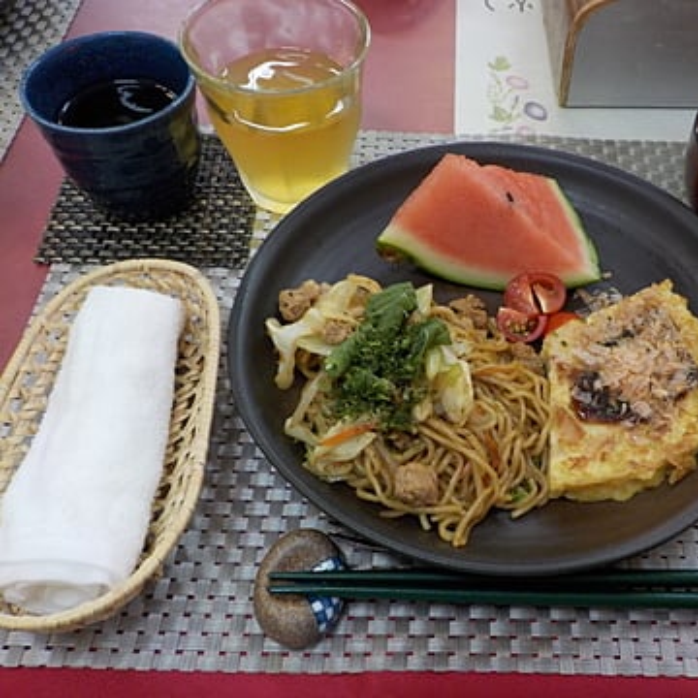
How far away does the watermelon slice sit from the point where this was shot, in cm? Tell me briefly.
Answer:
It's about 59.1 centimetres away.
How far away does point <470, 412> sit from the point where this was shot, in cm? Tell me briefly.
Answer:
It's about 53.1 centimetres away.
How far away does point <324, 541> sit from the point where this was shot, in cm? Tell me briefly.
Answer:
It's about 50.2 centimetres away.
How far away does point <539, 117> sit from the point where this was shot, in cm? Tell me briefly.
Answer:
It's about 68.3 centimetres away.
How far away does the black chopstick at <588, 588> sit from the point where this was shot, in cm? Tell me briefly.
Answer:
It's about 49.1 centimetres away.
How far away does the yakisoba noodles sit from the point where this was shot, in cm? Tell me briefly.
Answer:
It's about 52.8 centimetres away.
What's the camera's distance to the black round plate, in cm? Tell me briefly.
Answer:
Estimated at 59.0 centimetres.
